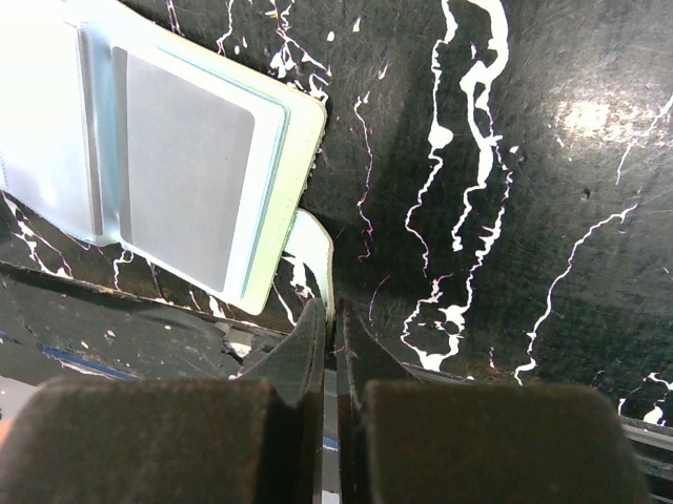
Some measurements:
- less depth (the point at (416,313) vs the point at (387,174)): the point at (387,174)
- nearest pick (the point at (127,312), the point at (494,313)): the point at (494,313)
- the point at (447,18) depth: 107 millimetres
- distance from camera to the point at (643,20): 95 millimetres
